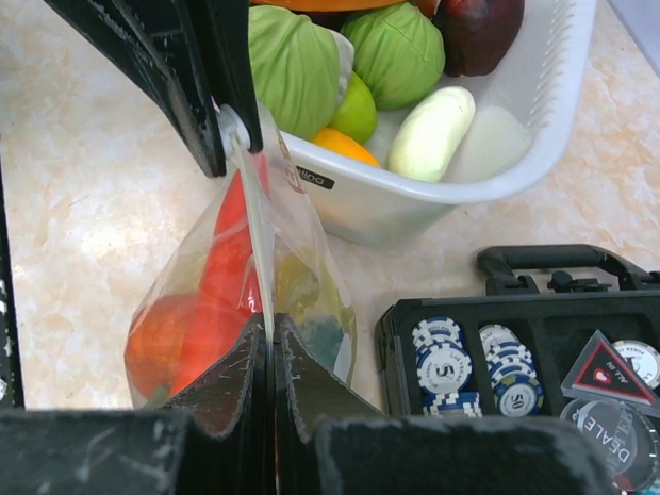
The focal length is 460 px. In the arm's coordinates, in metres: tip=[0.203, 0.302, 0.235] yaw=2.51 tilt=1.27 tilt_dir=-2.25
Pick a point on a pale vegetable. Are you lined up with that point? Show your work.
Pale vegetable: at (432, 130)
Spot straight below the gripper: (237, 396)
Gap right in the picture ≈ 0.154 m
Gap up in the picture ≈ 0.212 m
Picture right, in the arm's axes = (cos(yaw), sin(yaw)) = (cos(2.51), sin(2.51)) = (-0.807, 0.590)
Picture up, in the arm's axes = (-sin(yaw), cos(yaw)) = (-0.590, -0.807)
Move = gap right × picture right + gap up × picture up = 0.154 × (-0.807, 0.590) + 0.212 × (-0.590, -0.807) = (-0.249, -0.080) m
Target = tip + move = (0.203, 0.302) + (-0.249, -0.080) = (-0.046, 0.222) m
Length of the move = √((-0.249)² + (-0.080)²) = 0.262 m
Lined up (within 0.02 m)? 0.262 ≥ 0.02, so no
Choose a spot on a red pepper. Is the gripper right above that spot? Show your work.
Red pepper: at (229, 302)
Spot straight below the gripper: (237, 396)
Gap right in the picture ≈ -0.014 m
Gap up in the picture ≈ 0.014 m
Picture right, in the arm's axes = (cos(yaw), sin(yaw)) = (cos(2.51), sin(2.51)) = (-0.807, 0.590)
Picture up, in the arm's axes = (-sin(yaw), cos(yaw)) = (-0.590, -0.807)
Move = gap right × picture right + gap up × picture up = -0.014 × (-0.807, 0.590) + 0.014 × (-0.590, -0.807) = (0.003, -0.020) m
Target = tip + move = (0.203, 0.302) + (0.003, -0.020) = (0.206, 0.282) m
Length of the move = √(0.003² + (-0.020)²) = 0.02022 m
Lined up (within 0.02 m)? 0.02022 ≥ 0.02, so no
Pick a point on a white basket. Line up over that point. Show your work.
White basket: at (379, 207)
Spot straight below the gripper: (237, 396)
Gap right in the picture ≈ 0.086 m
Gap up in the picture ≈ 0.114 m
Picture right, in the arm's axes = (cos(yaw), sin(yaw)) = (cos(2.51), sin(2.51)) = (-0.807, 0.590)
Picture up, in the arm's axes = (-sin(yaw), cos(yaw)) = (-0.590, -0.807)
Move = gap right × picture right + gap up × picture up = 0.086 × (-0.807, 0.590) + 0.114 × (-0.590, -0.807) = (-0.137, -0.041) m
Target = tip + move = (0.203, 0.302) + (-0.137, -0.041) = (0.066, 0.261) m
Length of the move = √((-0.137)² + (-0.041)²) = 0.143 m
Lined up already (within 0.02 m)? 0.143 ≥ 0.02, so no
